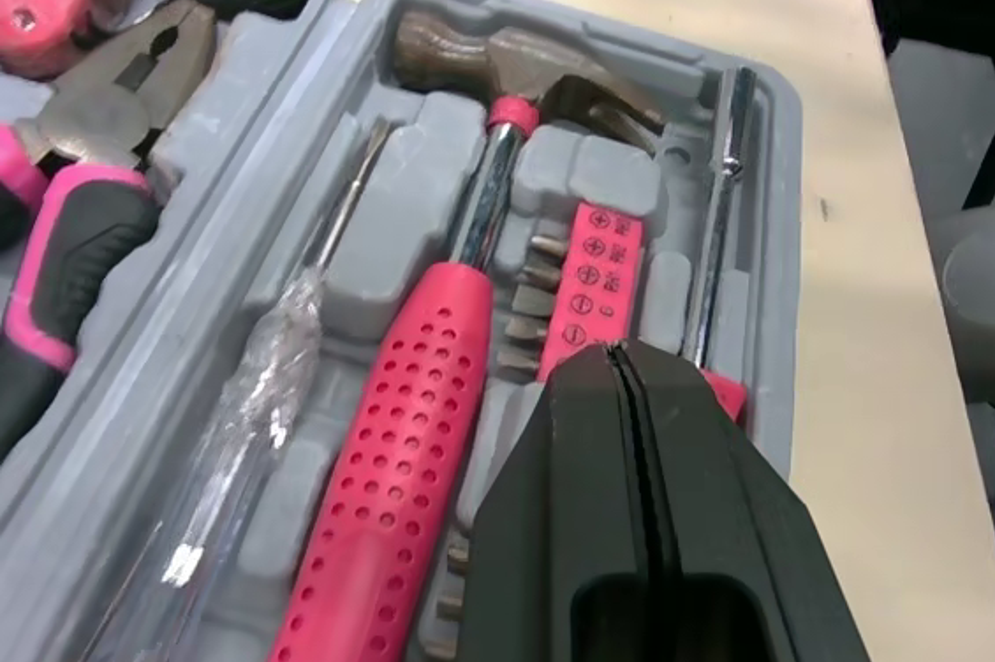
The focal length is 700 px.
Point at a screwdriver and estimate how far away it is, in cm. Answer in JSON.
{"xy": [138, 654], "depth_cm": 10.8}
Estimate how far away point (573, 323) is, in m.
0.144
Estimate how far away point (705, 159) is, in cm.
18.2
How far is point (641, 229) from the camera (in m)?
0.161
